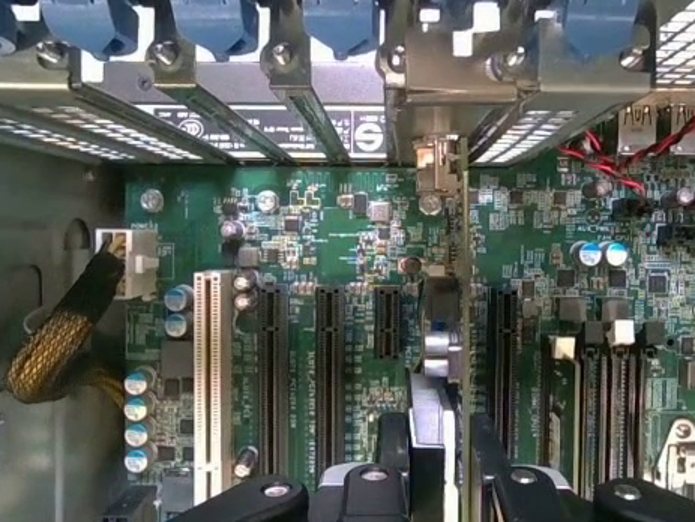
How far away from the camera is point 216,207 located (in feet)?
0.712

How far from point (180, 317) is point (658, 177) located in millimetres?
177

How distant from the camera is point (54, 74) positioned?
10.6 centimetres

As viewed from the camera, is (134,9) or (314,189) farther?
(314,189)

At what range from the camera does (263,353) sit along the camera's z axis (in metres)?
0.213

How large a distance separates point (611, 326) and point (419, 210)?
77 millimetres

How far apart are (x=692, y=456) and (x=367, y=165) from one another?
0.157m

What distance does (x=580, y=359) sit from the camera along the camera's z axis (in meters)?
0.204

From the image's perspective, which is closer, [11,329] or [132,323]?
[11,329]

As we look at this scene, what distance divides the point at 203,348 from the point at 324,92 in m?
0.118

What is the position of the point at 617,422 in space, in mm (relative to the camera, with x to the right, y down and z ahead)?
(97, 58, 206)

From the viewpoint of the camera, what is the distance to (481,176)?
0.210 m

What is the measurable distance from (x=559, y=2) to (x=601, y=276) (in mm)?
137

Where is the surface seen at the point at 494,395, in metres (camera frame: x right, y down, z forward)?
(0.053, 0.048, 0.209)

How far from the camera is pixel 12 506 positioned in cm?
17.2

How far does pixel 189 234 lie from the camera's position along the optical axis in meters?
0.218

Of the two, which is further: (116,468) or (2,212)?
(116,468)

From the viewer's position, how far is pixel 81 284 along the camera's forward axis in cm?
16.3

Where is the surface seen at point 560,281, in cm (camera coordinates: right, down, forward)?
(7.7, 0.7, 20.8)

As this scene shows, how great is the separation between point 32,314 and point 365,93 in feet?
0.399

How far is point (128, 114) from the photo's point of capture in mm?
134

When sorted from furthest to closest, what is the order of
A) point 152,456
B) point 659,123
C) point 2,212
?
point 152,456 > point 659,123 > point 2,212

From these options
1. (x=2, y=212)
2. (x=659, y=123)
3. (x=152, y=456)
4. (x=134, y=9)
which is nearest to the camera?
(x=134, y=9)
